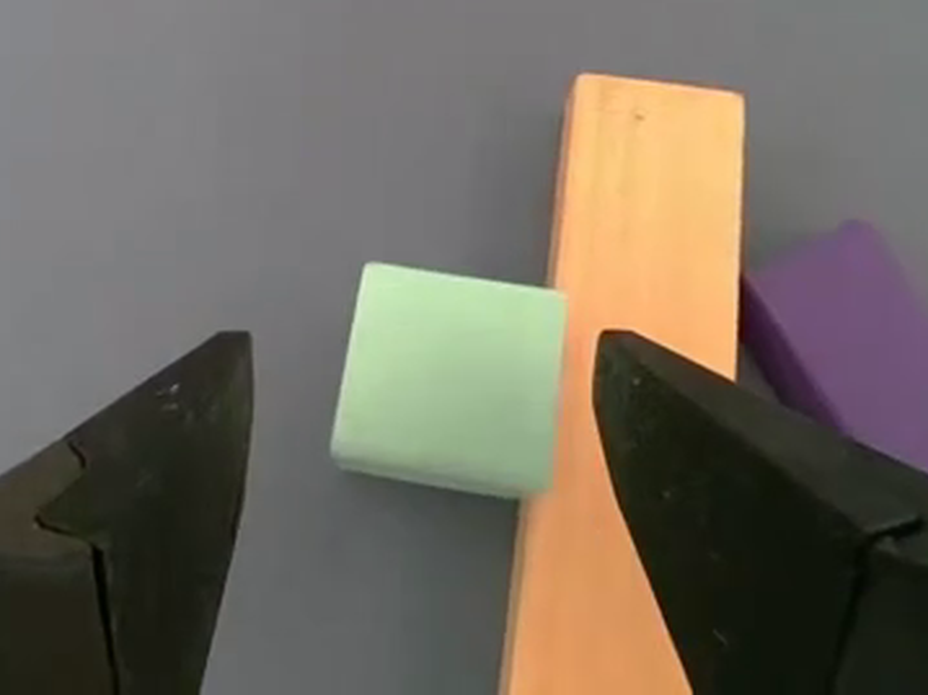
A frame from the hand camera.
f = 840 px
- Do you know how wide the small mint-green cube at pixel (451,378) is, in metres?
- 0.029m
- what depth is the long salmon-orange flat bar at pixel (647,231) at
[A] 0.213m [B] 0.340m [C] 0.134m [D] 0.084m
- [C] 0.134m
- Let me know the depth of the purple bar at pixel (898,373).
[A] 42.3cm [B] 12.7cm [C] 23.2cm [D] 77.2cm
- [B] 12.7cm
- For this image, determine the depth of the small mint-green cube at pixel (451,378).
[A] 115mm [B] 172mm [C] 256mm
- [A] 115mm
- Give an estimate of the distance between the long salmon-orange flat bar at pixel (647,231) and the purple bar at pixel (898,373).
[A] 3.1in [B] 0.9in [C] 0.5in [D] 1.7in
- [D] 1.7in
